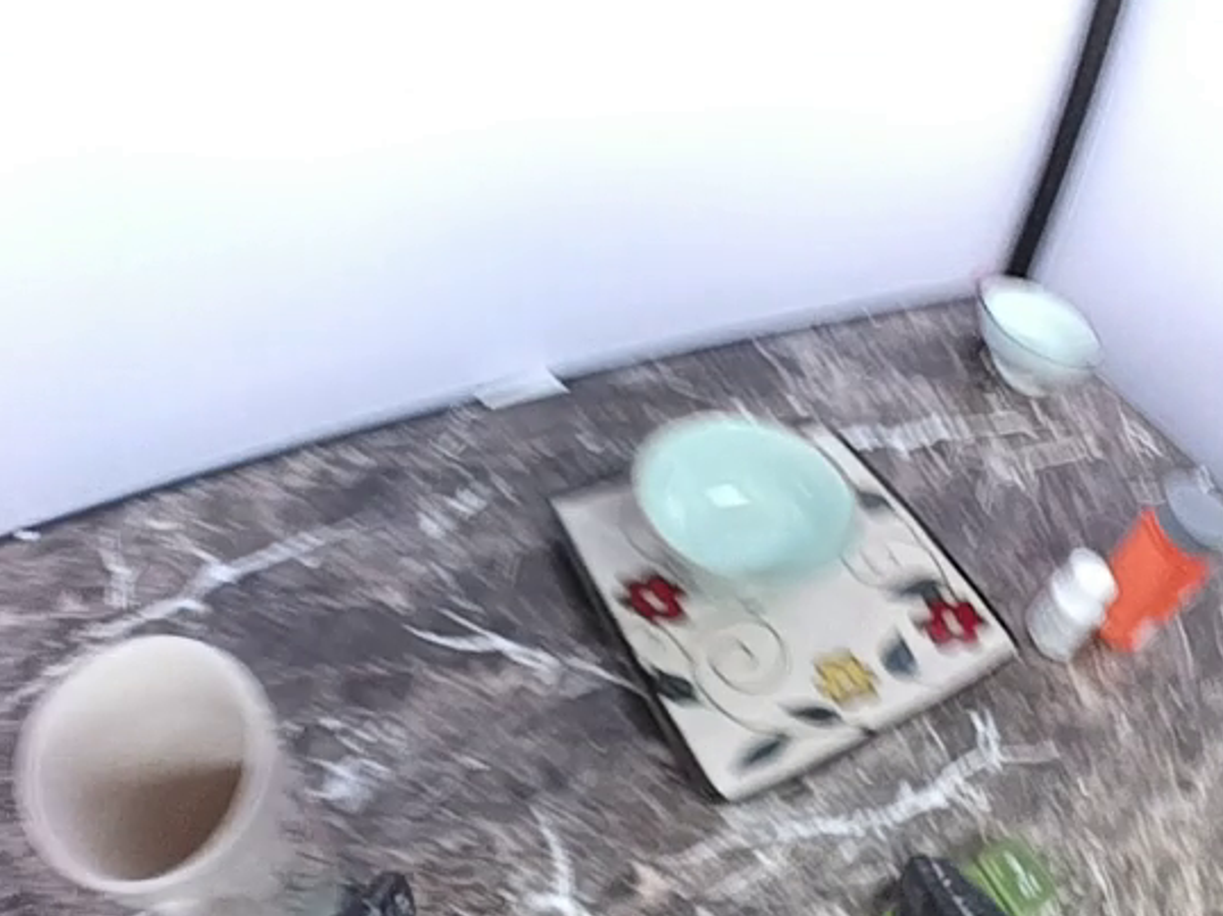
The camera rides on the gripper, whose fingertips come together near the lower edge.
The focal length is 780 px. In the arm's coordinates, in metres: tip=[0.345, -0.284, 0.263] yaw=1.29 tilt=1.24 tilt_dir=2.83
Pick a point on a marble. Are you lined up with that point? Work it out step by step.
Marble: pixel (1201, 783)
Going straight down, the gripper lands: below the image
Gap right in the image ≈ 0.351 m
Gap up in the image ≈ 0.120 m
Image right, in the arm's axes = (cos(yaw), sin(yaw)) = (cos(1.29), sin(1.29)) = (0.277, 0.961)
Image up, in the arm's axes = (-sin(yaw), cos(yaw)) = (-0.961, 0.277)
Move = gap right * image right + gap up * image up = 0.351 * (0.277, 0.961) + 0.120 * (-0.961, 0.277) = (-0.018, 0.371) m
Target = tip + move = (0.345, -0.284) + (-0.018, 0.371) = (0.327, 0.087) m
Distance to move = sqrt((-0.018)^2 + 0.371^2) = 0.371 m
Lined up (within 0.02 m)? 0.371 >= 0.02, so no
